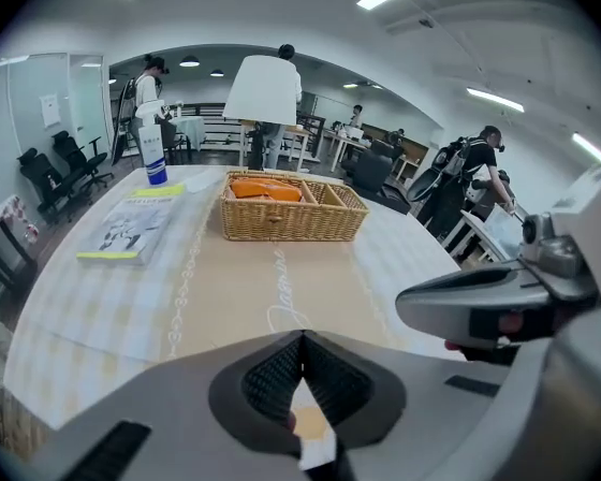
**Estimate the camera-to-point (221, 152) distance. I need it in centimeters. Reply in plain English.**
In this image, the depth of point (221, 152) is roughly 301.8 cm.

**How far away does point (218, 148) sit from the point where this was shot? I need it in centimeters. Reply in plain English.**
From where the picture was taken, point (218, 148) is about 297.5 cm away.

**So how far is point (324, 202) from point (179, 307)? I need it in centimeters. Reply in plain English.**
Point (179, 307) lies at a distance from point (324, 202) of about 37.8 cm.

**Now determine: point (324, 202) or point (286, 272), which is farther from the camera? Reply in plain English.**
Ranking point (324, 202) and point (286, 272) by depth, the farther comes out as point (324, 202).

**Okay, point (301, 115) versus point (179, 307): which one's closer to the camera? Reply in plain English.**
Between point (301, 115) and point (179, 307), the one more in the foreground is point (179, 307).

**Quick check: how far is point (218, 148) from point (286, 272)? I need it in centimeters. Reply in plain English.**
The estimated distance from point (286, 272) to point (218, 148) is 375.1 cm.

